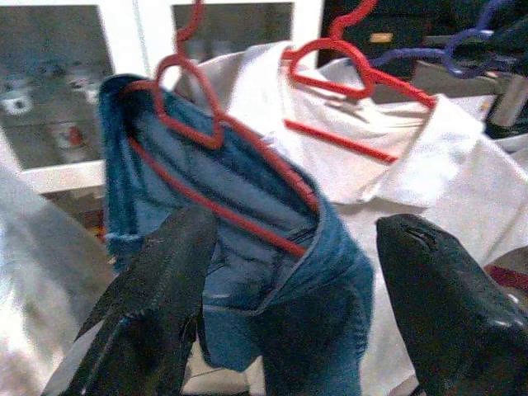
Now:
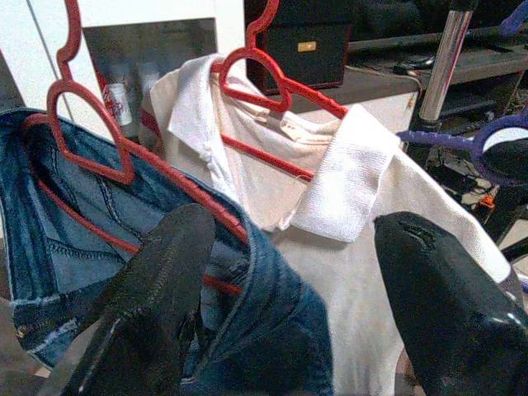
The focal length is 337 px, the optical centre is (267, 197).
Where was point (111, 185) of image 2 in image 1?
[195, 148]
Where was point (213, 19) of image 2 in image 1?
[291, 4]
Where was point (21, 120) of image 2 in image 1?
[125, 83]
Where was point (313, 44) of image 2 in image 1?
[389, 35]
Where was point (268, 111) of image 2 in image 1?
[342, 97]
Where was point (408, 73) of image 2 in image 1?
[487, 74]
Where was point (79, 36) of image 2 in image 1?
[193, 18]
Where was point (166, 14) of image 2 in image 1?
out of view
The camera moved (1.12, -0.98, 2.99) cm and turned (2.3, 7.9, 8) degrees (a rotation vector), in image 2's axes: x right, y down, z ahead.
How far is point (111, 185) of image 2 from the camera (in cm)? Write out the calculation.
In image 1: (195, 148)
Lens distortion: small
Without the rotation = (195, 148) rotated by (-2.3, -7.9, -8) degrees = (140, 174)
Parallax in x = 140 - 111 = 29 px
Pixels from centre = 140 - 267 = -127 px
Depth = (focal length · move right - pixels from centre · move ahead) / parallax = (337 · 1.12 - (-127) · 2.99) / 29 = (377.44 - (-379.73)) / 29 = 757.17 / 29 = 26.1 cm
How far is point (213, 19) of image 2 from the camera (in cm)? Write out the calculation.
In image 1: (291, 4)
Lens distortion: small
Without the rotation = (291, 4) rotated by (-2.3, -7.9, -8) degrees = (219, 22)
Parallax in x = 219 - 213 = 6 px, too small to triangulate
Estimated depth ≈ 69.7 cm
